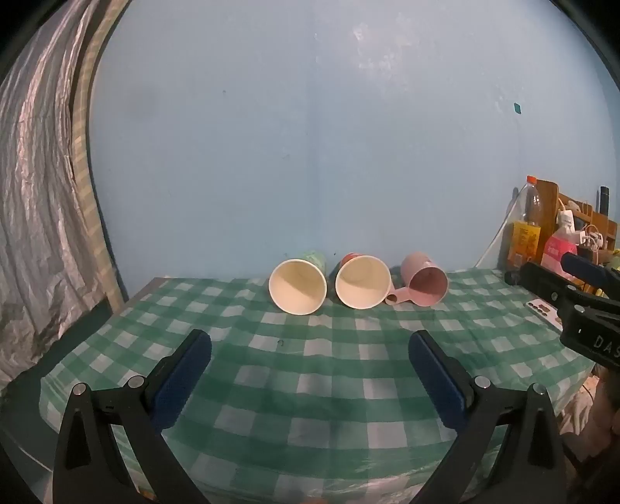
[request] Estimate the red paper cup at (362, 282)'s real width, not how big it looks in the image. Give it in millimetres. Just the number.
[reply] 91
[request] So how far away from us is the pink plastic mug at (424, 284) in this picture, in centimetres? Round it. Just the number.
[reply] 40
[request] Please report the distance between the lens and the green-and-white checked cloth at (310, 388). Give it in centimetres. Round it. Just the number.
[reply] 22
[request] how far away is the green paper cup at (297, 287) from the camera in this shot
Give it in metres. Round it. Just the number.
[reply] 0.40
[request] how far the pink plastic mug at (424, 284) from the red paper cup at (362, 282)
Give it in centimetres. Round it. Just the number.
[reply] 12
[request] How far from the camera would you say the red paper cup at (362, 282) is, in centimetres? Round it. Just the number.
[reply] 42
